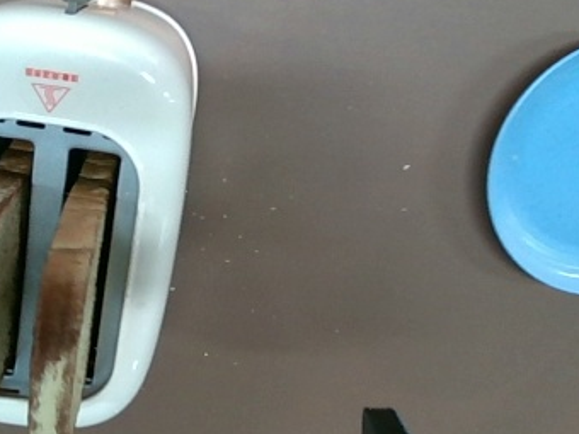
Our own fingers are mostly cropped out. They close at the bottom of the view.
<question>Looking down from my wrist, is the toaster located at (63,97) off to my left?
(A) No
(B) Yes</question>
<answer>B</answer>
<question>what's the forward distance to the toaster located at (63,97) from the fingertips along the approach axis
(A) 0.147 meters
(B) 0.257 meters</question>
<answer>A</answer>
